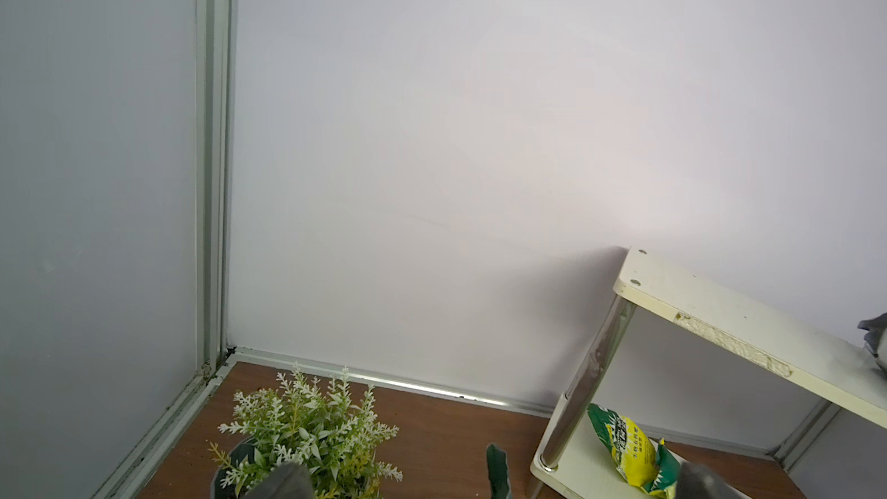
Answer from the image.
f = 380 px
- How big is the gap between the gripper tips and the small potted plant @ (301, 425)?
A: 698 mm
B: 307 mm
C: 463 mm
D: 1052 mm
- B: 307 mm
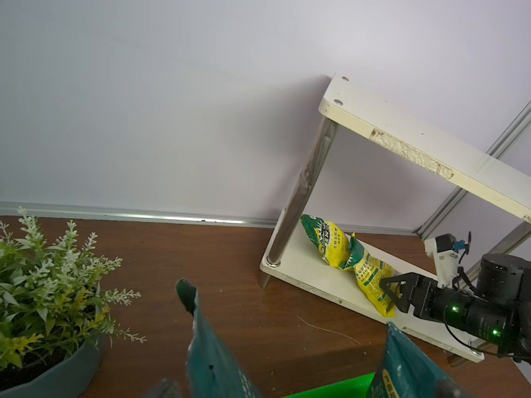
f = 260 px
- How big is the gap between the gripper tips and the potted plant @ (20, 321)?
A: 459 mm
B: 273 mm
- B: 273 mm
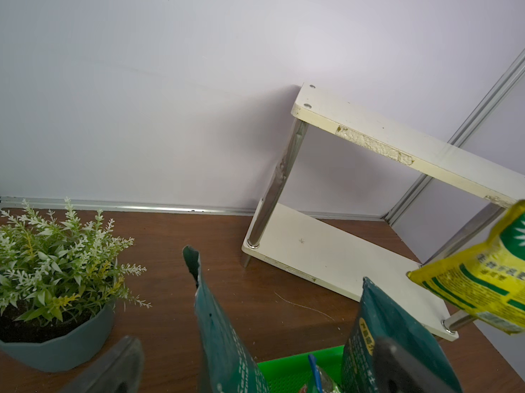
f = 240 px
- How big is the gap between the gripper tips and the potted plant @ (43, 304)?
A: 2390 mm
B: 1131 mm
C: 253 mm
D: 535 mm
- C: 253 mm
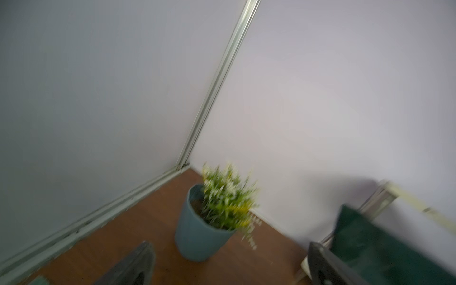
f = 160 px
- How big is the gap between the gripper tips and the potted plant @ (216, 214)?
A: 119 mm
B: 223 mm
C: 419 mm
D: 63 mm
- B: 223 mm
